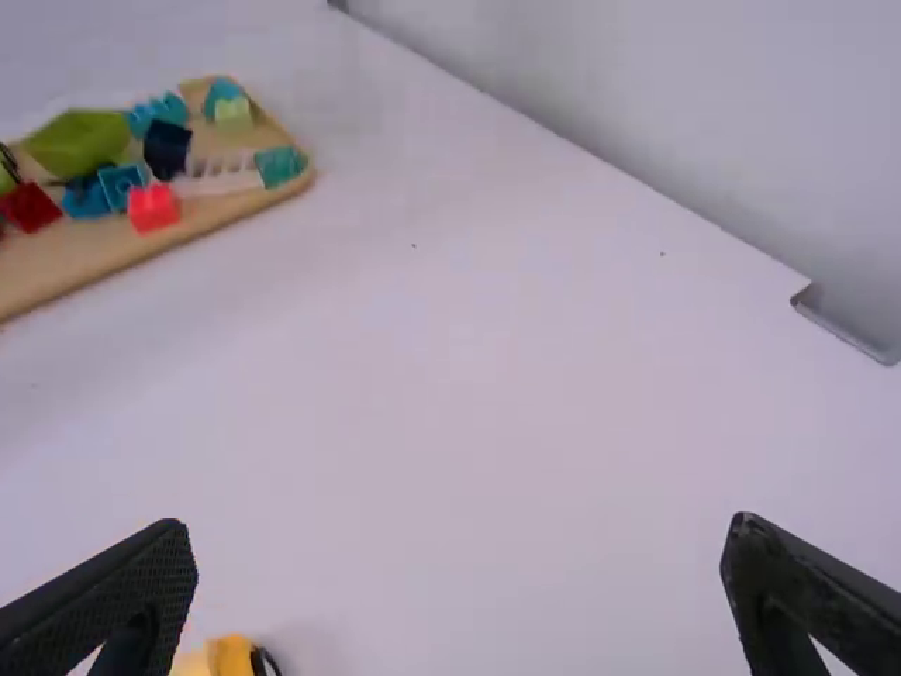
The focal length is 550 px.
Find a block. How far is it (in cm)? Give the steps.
Location: (151, 204)
Edge pixels: (129, 212), (176, 204)
Span in the image = √((176 - 129)² + (212 - 204)²) = 48 px
True span ≈ 3.6 cm
Distance from the camera = focal length × true span / span in the image = 550 × 3.6 / 48 = 41.2 cm
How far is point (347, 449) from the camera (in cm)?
29.9
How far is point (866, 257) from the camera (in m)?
0.339
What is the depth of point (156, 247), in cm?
42.5
